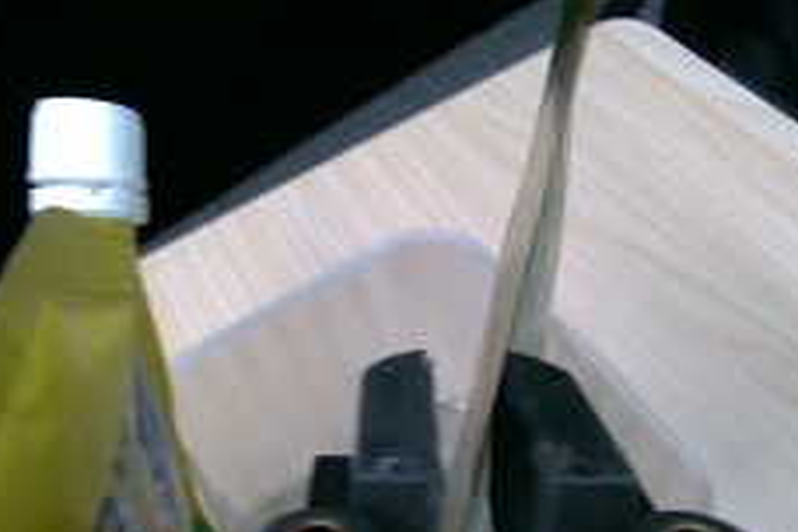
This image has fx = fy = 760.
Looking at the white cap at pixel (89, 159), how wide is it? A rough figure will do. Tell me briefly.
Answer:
20 mm or so.
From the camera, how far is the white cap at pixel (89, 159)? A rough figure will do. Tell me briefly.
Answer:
That's 139 mm.
